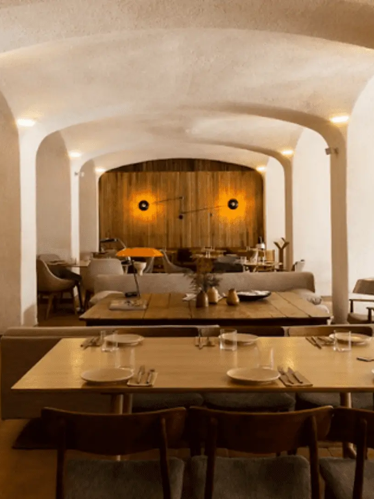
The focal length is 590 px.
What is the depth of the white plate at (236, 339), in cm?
331.6
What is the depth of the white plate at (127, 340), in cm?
329.7
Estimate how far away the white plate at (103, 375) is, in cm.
253.3
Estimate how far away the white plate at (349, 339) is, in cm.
331.2
